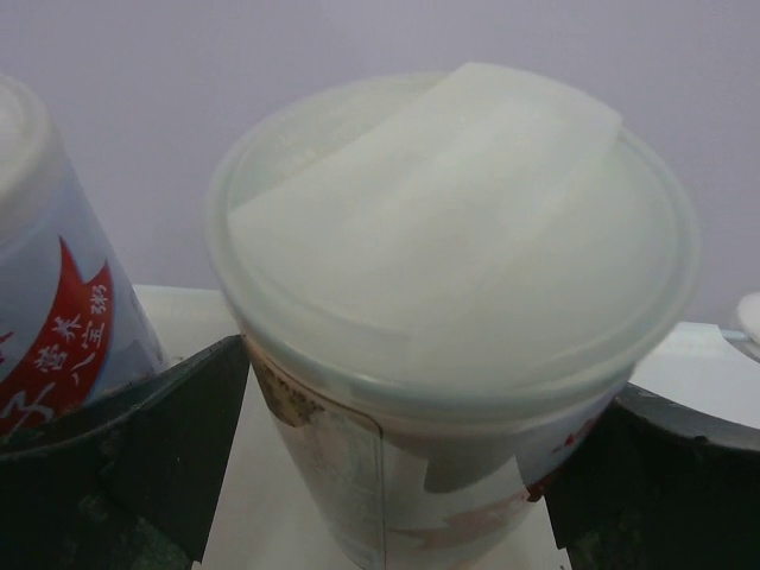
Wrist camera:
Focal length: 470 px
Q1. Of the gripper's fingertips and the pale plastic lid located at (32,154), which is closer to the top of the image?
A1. The pale plastic lid located at (32,154) is closer to the top edge than the gripper's fingertips.

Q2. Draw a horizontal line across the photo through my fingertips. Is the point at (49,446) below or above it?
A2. In the photo, the point at (49,446) is below the fingertips.

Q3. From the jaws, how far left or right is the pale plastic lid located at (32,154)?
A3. That's 0.051 m left.

